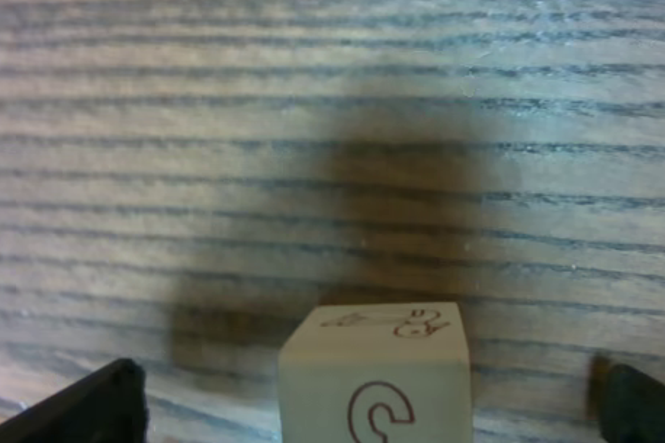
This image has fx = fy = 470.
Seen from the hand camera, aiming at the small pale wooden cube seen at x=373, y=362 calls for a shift up.
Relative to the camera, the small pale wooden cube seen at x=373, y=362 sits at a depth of seven centimetres.
